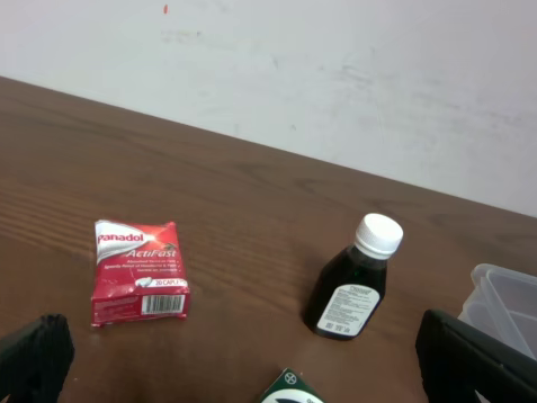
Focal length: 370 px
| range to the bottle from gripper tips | 204 millimeters |
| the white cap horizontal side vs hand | Right |
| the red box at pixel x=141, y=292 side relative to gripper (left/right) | Left |
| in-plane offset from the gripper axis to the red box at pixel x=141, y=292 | Left 68 millimeters / down 104 millimeters |
